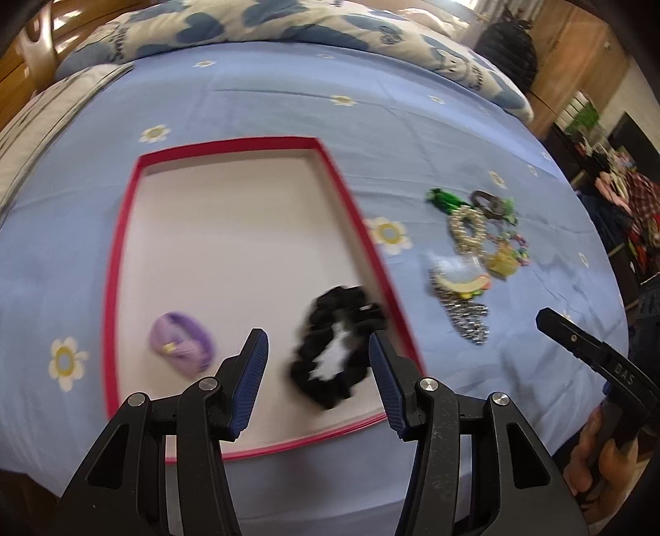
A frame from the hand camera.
What's the camera's distance to the purple bow at (182, 344) in millimeters? Roughly is fine.

152 millimetres.

What distance separates the point at (517, 392) from the purple bow at (182, 344) in millimeters? Roughly is fine.

310 millimetres.

Please tell me the depth of the point at (292, 114) as seen from the camera. Give it in millimeters. Roughly is fine.

330 millimetres.

So how far is the tray at (373, 248) from the point at (292, 114) in millimeters? Roughly is fine.

265 millimetres.

